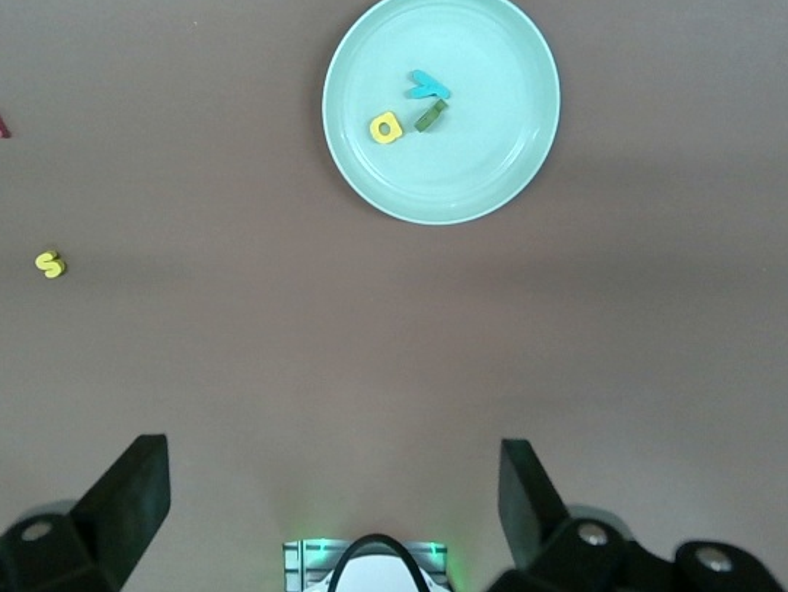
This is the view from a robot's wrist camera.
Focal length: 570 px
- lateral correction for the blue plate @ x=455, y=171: Right.
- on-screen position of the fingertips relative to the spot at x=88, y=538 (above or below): Above.
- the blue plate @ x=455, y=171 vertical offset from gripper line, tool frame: 8.6 centimetres up.
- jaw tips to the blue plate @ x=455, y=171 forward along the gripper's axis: 35.8 centimetres.
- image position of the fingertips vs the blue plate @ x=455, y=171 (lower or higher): Lower.
